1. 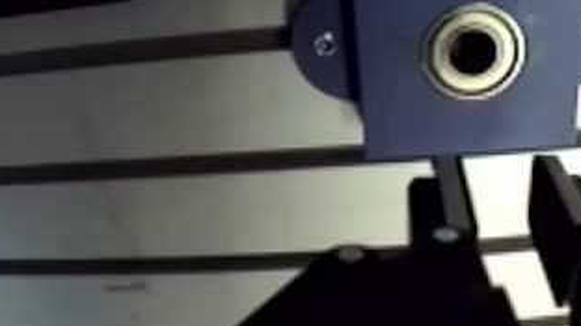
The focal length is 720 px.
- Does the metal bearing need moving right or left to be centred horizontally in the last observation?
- left
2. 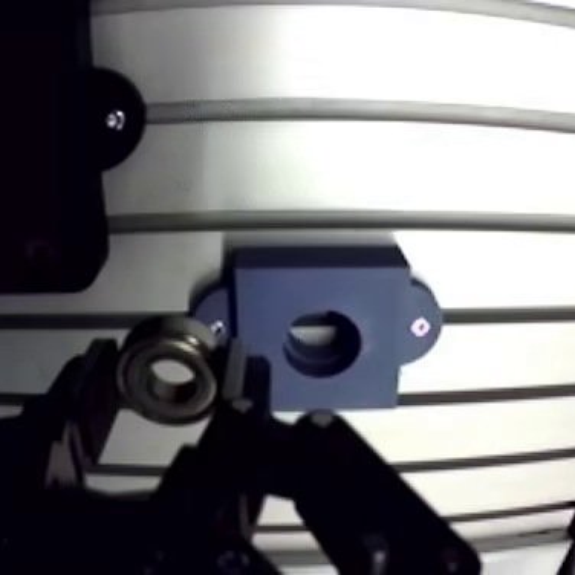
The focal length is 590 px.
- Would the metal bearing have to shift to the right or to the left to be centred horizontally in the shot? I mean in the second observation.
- right
